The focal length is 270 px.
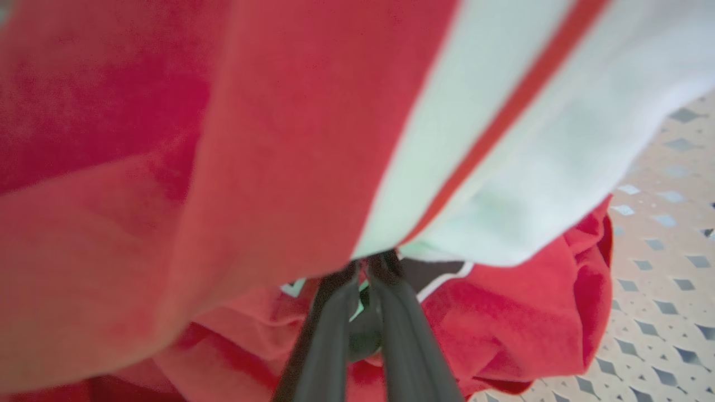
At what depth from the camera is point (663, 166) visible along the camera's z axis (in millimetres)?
203
